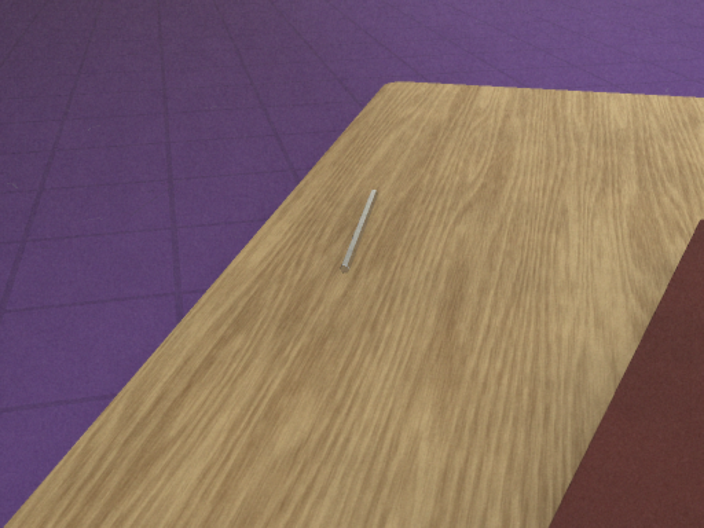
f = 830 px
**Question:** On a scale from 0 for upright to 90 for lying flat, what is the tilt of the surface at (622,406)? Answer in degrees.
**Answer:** 90 degrees

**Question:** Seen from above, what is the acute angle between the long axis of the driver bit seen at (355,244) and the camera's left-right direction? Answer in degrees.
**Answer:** 81 degrees

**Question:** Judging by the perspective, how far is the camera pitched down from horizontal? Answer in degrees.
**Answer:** 26 degrees

